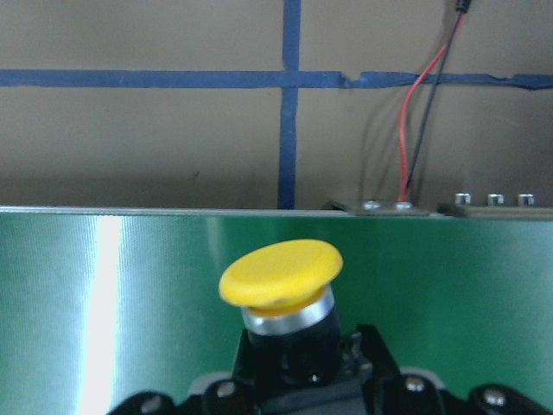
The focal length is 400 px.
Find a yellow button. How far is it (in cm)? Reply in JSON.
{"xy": [273, 280], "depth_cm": 12.7}
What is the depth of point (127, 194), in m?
0.247
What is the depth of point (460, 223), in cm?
17.5
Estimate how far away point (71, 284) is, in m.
0.180
